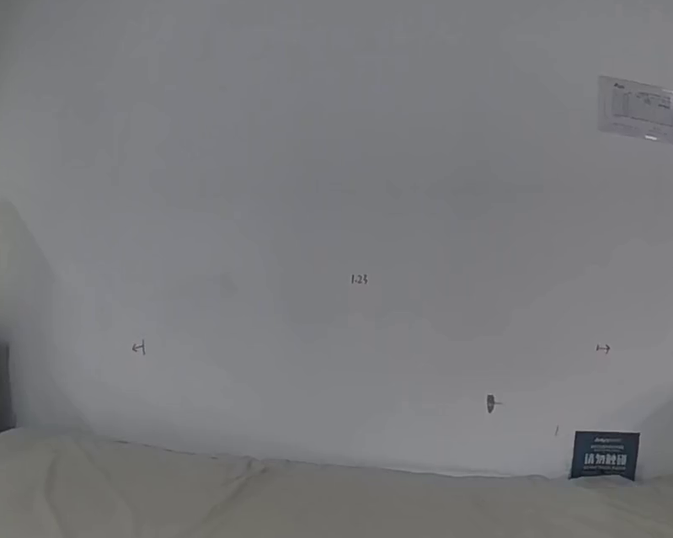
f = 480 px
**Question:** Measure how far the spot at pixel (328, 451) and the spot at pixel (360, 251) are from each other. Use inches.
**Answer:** 20.0

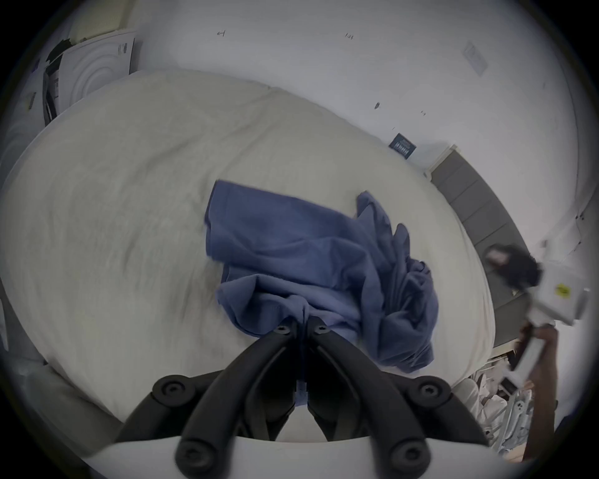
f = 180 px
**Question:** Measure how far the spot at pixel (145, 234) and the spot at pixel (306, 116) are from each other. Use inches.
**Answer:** 24.5

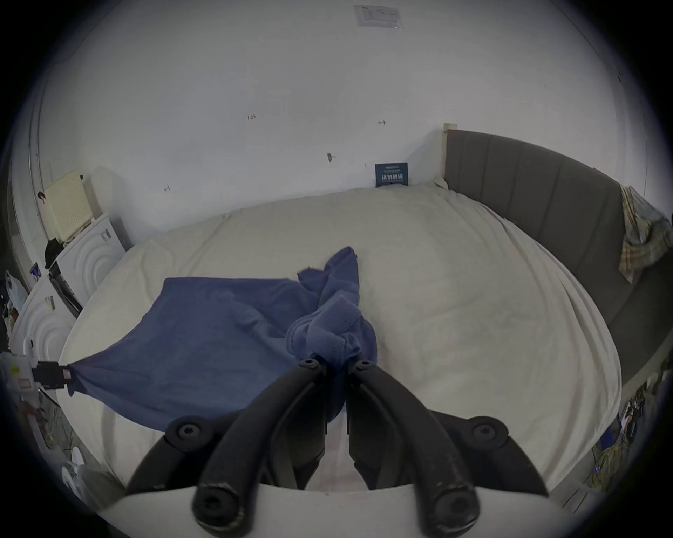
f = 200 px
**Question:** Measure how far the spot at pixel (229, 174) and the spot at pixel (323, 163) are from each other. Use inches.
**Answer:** 19.7

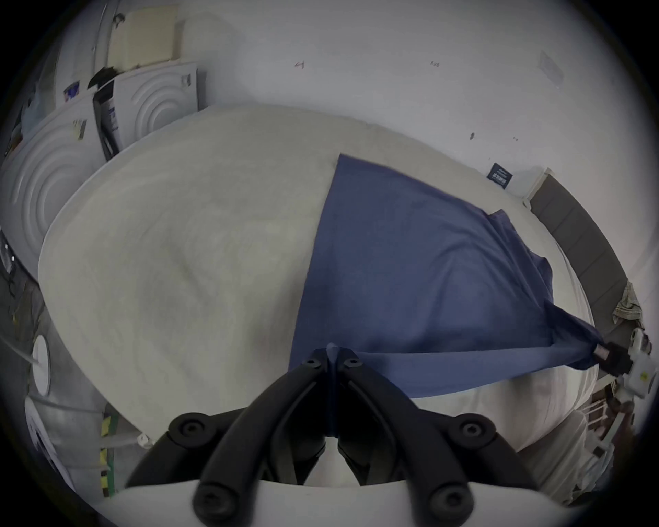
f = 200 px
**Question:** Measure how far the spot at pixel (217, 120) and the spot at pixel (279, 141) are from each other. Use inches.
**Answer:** 14.4

